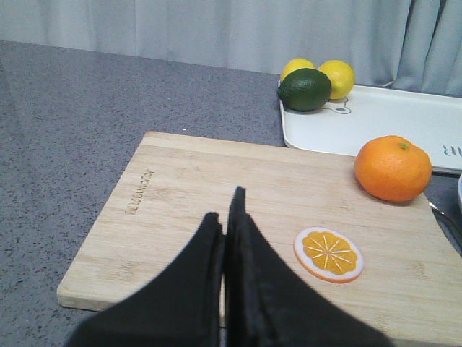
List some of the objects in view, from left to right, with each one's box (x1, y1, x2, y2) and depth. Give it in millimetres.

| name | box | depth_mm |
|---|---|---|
| wooden cutting board | [57, 132, 462, 345] | 286 |
| green avocado | [277, 68, 331, 112] | 543 |
| white tray | [279, 85, 462, 174] | 596 |
| yellow lemon | [280, 58, 315, 82] | 624 |
| orange slice | [294, 227, 364, 283] | 301 |
| yellow lemon | [318, 60, 355, 100] | 599 |
| orange fruit | [354, 135, 432, 202] | 354 |

